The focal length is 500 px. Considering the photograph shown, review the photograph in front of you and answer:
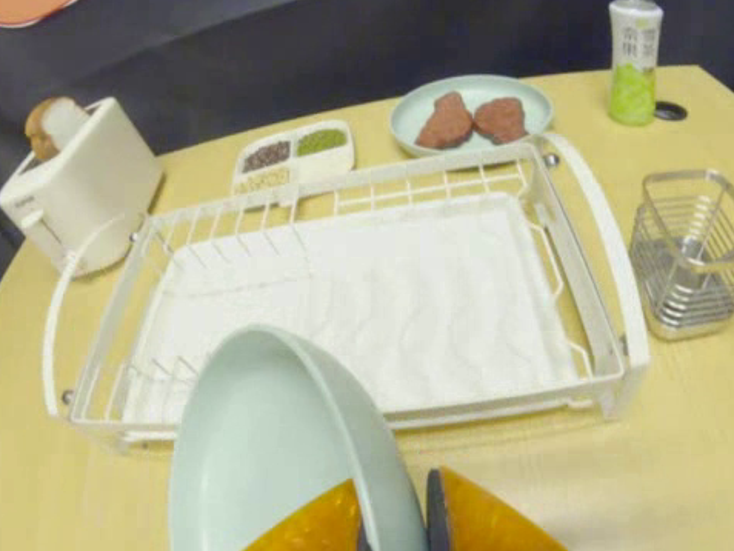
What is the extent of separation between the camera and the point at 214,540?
0.727 ft

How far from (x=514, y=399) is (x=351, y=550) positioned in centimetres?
17.6

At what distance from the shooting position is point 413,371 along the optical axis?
0.358 m

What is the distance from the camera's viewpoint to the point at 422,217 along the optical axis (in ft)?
1.577

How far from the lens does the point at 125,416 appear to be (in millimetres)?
383

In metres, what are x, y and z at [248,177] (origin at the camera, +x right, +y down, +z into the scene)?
(-0.157, -0.147, 0.631)

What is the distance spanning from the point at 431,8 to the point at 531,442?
711mm

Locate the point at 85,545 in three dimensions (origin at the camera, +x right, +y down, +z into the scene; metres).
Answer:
(-0.243, 0.254, 0.300)

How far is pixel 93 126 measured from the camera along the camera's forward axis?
52.4 cm

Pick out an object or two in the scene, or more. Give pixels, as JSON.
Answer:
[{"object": "pale-green plate", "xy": [273, 454]}]

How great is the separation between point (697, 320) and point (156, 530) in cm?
45.2

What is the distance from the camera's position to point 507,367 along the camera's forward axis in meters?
0.338

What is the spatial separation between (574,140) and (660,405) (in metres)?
0.384

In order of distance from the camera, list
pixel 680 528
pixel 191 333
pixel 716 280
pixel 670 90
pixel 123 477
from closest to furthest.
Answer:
pixel 680 528
pixel 716 280
pixel 123 477
pixel 191 333
pixel 670 90

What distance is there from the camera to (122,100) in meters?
0.757

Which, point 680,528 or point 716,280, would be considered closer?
point 680,528

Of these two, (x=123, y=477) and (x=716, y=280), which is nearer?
(x=716, y=280)

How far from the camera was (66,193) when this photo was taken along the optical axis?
1.576 feet
